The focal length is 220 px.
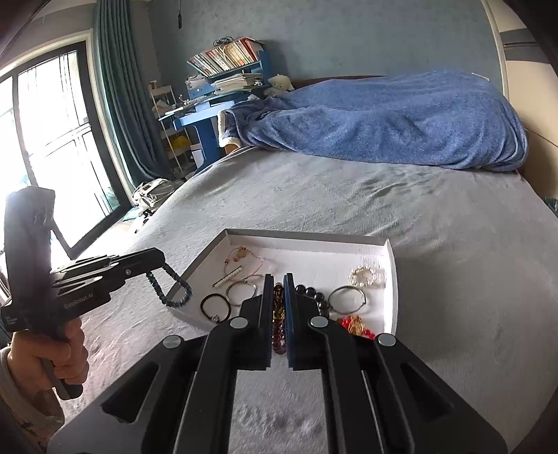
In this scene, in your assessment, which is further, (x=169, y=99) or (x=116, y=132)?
(x=169, y=99)

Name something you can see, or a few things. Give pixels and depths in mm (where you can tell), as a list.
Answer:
- shallow white tray (307, 238): 343 mm
- blue bead bracelet (174, 304)
- black bead bracelet (307, 291)
- dark red bead bracelet (278, 335)
- window (52, 140)

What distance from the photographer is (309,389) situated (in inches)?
6.81

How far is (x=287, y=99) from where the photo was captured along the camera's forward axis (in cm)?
104.6

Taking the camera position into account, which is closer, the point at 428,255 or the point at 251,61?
the point at 428,255

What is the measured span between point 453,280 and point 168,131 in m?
2.293

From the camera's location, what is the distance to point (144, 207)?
1394mm

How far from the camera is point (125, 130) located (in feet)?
4.468

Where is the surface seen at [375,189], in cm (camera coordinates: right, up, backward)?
(24.7, 9.9, -49.1)

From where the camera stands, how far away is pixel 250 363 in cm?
6.5

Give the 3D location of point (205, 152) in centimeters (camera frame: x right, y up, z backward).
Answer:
(-63.1, 67.6, -175.7)

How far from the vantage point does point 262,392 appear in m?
0.178

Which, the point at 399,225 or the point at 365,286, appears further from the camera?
the point at 399,225

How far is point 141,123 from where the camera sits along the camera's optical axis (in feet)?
4.992

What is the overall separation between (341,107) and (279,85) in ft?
2.425

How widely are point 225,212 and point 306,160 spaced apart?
15.93 inches

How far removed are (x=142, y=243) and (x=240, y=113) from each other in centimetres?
76.0

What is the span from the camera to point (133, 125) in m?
1.432
